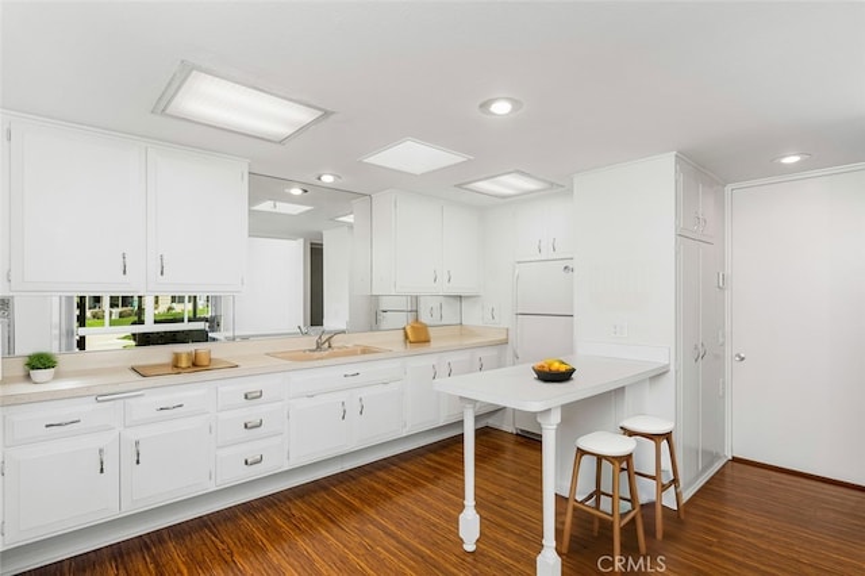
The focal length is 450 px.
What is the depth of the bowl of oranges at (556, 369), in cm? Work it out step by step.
Endpoints: (532, 369), (576, 369)
True span: about 23.9 cm
Span in the image = 576 - 532 = 44 px
Depth = focal length * true span / span in the image = 450 * 23.9 / 44 = 244.4 cm
